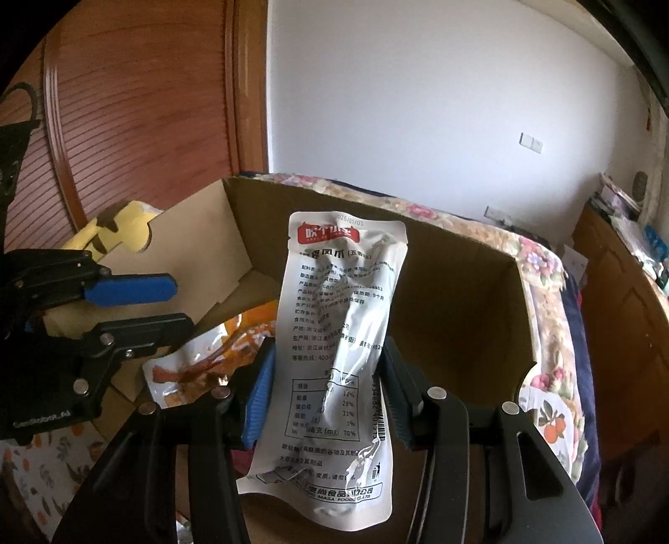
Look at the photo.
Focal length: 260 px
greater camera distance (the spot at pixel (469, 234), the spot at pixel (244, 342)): The spot at pixel (469, 234)
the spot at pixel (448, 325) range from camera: 24.0 cm
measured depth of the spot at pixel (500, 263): 17.9 cm
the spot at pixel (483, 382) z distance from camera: 15.3 cm
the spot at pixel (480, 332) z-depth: 19.5 cm
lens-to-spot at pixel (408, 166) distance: 163.9 cm
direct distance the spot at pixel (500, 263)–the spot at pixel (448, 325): 8.8 cm
